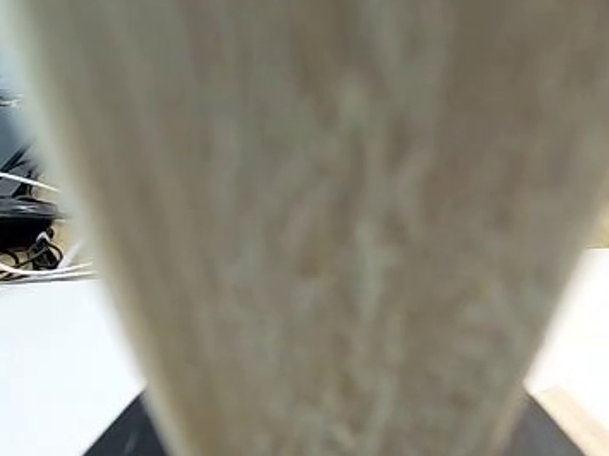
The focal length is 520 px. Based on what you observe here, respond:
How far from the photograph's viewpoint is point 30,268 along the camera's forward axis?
0.43 metres

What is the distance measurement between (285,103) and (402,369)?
2.4cm

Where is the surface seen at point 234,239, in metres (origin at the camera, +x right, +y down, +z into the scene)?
(-0.005, 0.001, 0.041)

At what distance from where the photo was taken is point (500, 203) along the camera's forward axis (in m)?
0.04

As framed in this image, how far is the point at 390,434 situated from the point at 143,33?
0.04m

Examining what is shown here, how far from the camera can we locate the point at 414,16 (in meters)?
0.04

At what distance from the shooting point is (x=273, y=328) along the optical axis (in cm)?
4.4

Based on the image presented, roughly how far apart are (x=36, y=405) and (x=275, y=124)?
31.4cm

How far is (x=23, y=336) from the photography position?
34.5cm

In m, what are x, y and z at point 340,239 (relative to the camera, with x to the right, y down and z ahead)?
(0.003, 0.001, 0.040)

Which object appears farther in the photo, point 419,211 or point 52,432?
point 52,432

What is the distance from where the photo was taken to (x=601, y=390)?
35.6 centimetres

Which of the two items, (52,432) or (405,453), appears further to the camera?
(52,432)

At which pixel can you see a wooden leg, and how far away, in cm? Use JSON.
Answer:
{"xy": [357, 215], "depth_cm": 4.0}

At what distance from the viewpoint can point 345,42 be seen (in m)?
0.04

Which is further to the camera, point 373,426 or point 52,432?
point 52,432

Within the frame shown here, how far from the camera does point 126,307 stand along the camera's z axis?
0.04 metres
